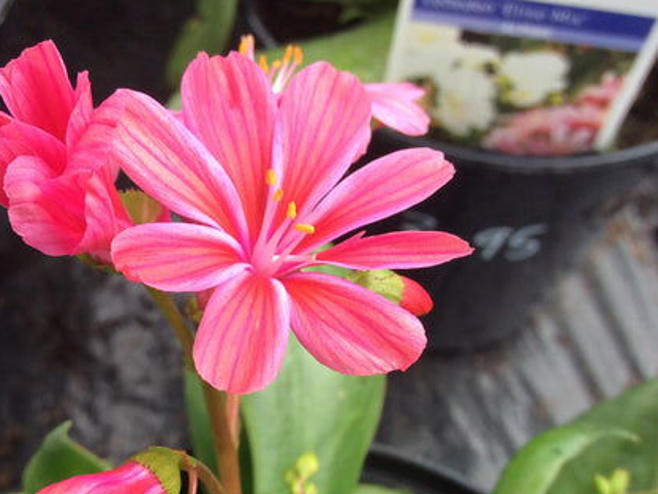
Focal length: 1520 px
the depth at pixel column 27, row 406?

About 425 mm.

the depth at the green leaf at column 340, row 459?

About 296 mm.

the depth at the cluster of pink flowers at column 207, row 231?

About 198 mm.

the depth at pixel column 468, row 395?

About 436 mm.

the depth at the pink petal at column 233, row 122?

About 201 mm.

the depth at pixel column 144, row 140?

About 193 mm.

